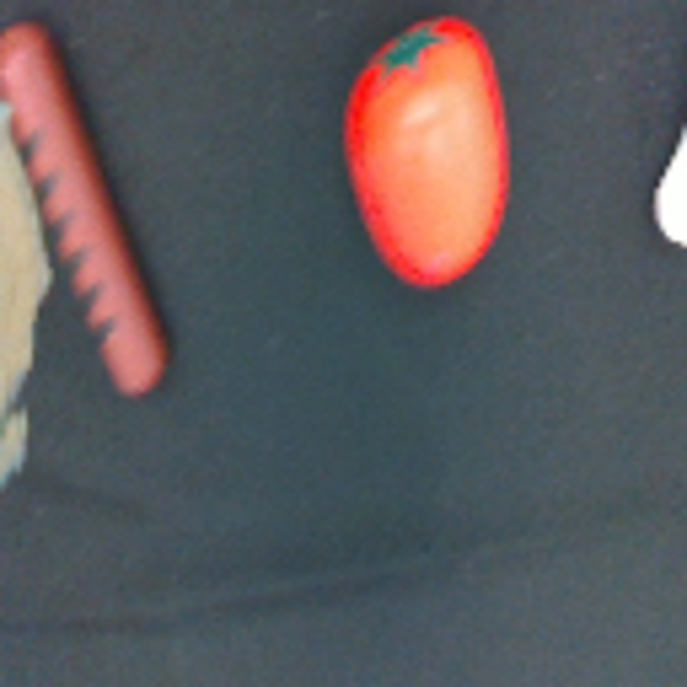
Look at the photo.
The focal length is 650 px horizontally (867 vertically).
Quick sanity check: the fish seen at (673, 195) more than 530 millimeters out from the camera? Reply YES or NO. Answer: NO.
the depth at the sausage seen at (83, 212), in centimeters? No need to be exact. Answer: About 24 centimeters from the camera.
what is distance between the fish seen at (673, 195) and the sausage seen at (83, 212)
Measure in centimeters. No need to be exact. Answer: About 22 centimeters, straight-line.
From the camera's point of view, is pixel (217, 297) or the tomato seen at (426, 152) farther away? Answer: My answer is pixel (217, 297).
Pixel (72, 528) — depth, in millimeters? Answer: Estimated at 309 millimeters.
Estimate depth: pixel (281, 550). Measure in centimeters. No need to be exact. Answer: Approximately 31 centimeters.
